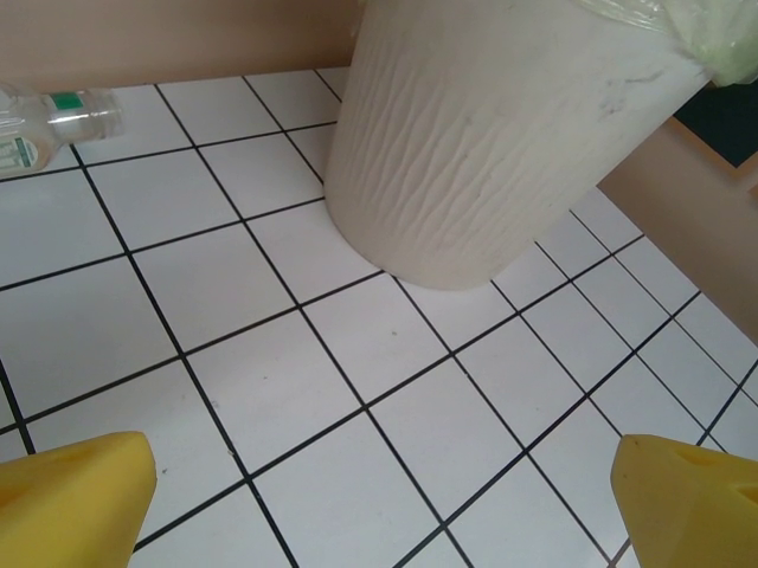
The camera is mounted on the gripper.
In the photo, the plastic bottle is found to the left of the gripper.
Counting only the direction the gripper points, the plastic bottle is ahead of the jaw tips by 31 centimeters.
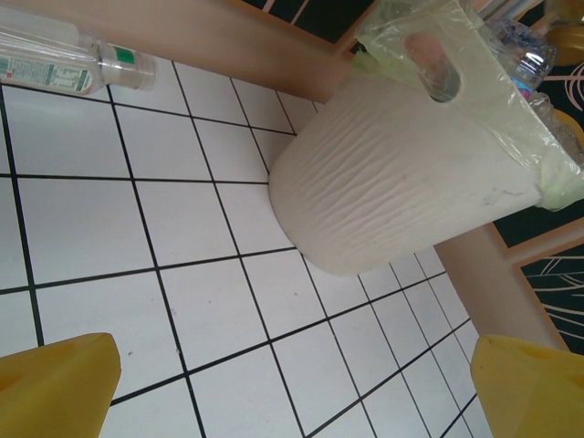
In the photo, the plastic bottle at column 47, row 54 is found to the left of the gripper.
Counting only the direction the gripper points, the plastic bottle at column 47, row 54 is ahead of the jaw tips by 29 centimeters.
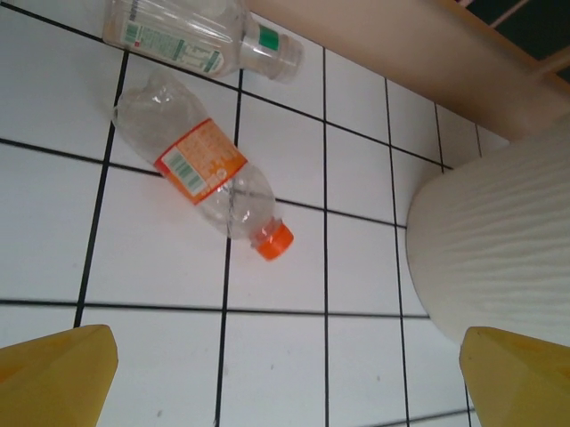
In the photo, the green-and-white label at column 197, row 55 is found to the left of the gripper.
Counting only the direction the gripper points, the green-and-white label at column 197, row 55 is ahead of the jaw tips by 24 centimeters.
